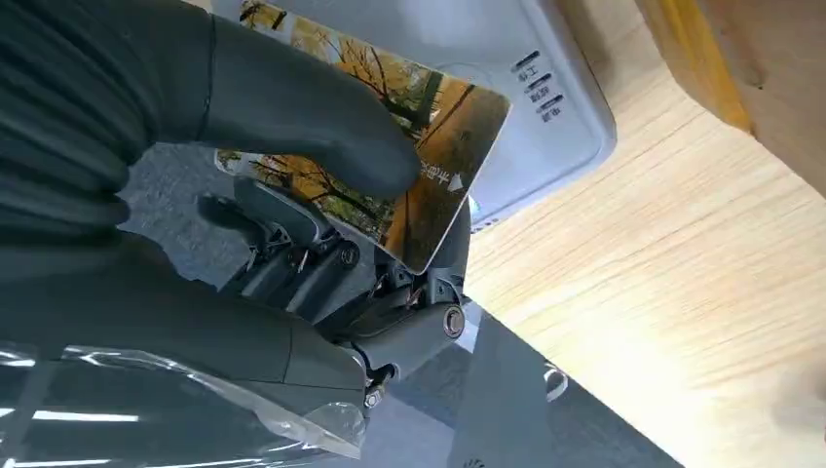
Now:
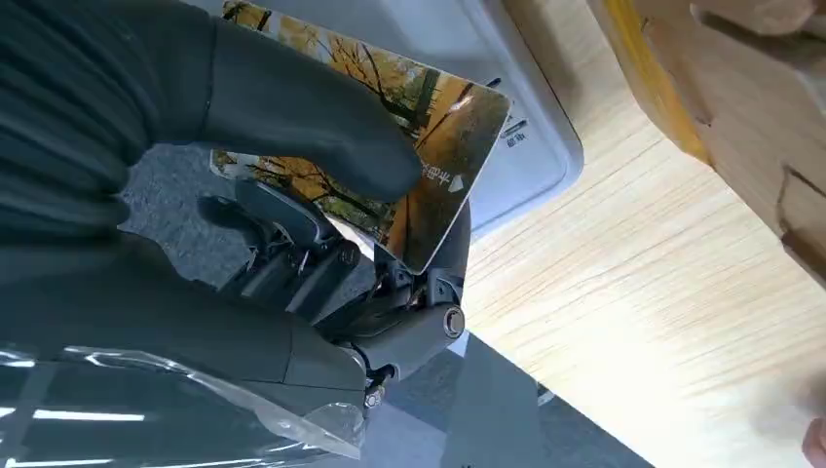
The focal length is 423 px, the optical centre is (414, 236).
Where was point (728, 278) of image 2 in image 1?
[754, 262]
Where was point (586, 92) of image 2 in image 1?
[621, 67]
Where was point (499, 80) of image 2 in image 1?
[536, 53]
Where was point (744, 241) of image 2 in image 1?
[773, 224]
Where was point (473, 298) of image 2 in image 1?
[496, 282]
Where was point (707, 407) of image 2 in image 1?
[727, 395]
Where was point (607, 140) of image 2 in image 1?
[641, 116]
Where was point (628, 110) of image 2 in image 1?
[665, 86]
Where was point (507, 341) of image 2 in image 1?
[528, 326]
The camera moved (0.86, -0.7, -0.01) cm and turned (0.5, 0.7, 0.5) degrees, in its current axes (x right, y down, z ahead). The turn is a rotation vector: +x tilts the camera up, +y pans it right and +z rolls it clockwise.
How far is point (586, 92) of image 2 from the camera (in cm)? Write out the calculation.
Same point in image 1: (621, 67)
Lens distortion: small
With the camera's turn undone = (621, 67) rotated by (-0.5, -0.7, -0.5) degrees = (612, 70)
Disparity in x = 612 - 586 = 26 px
Pixels from centre = 612 - 414 = 198 px
Depth = (focal length * move right - pixels from centre * move ahead) / disparity = (423 * 0.86 - 198 * (-0.01)) / 26 = (363.78 - (-1.98)) / 26 = 365.76 / 26 = 14.1 cm
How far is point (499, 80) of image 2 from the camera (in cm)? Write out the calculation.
Same point in image 1: (536, 53)
Lens distortion: small
With the camera's turn undone = (536, 53) rotated by (-0.5, -0.7, -0.5) degrees = (528, 57)
Disparity in x = 528 - 499 = 29 px
Pixels from centre = 528 - 414 = 114 px
Depth = (focal length * move right - pixels from centre * move ahead) / disparity = (423 * 0.86 - 114 * (-0.01)) / 29 = (363.78 - (-1.14)) / 29 = 364.92 / 29 = 12.6 cm
